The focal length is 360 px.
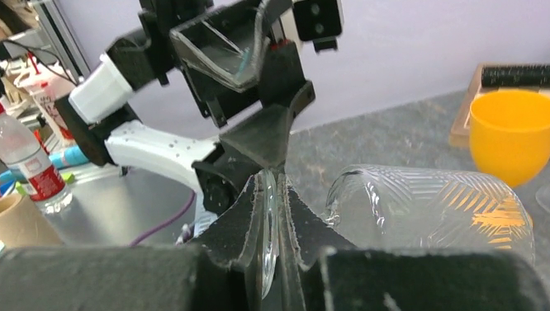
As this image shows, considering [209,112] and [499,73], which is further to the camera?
[499,73]

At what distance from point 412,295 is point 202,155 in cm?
45.5

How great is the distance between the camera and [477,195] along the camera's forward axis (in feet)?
0.508

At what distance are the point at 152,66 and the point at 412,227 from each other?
0.316 metres

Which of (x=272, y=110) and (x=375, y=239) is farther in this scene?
(x=272, y=110)

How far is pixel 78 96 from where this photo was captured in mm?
500

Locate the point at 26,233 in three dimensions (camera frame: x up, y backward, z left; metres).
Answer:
(-0.120, -0.553, 0.385)

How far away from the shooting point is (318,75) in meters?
0.753

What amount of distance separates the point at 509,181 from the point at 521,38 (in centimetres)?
54.4

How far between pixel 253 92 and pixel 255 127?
0.039 meters

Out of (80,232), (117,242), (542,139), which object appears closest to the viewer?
(542,139)

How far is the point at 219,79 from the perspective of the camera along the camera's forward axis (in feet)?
0.713

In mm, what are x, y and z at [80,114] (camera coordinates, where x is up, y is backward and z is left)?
(61, -522, 288)

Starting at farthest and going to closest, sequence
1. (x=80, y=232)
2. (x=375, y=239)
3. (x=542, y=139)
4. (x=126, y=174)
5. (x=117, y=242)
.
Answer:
1. (x=126, y=174)
2. (x=80, y=232)
3. (x=117, y=242)
4. (x=542, y=139)
5. (x=375, y=239)

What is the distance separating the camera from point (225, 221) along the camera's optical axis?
0.311 feet

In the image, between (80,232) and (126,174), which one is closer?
(80,232)

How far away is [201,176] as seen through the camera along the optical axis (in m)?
0.452

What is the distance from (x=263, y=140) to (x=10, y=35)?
24.72 inches

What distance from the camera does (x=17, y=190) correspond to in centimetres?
80.1

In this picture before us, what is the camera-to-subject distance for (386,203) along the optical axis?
0.150 m

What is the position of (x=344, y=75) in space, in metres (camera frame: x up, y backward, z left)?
(0.172, -0.760, -0.150)

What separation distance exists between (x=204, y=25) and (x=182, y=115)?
1.771 feet

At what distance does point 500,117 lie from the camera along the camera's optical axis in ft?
1.323
